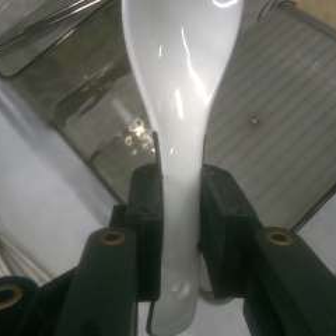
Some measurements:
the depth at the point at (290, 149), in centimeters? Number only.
24.8
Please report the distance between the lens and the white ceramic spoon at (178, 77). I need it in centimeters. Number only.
8.5
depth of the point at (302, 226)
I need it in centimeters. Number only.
22.6
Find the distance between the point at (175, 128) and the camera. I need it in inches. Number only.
3.3
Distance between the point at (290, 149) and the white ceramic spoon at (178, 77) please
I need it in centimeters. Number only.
18.9
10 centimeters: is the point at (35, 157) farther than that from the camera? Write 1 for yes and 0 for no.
1
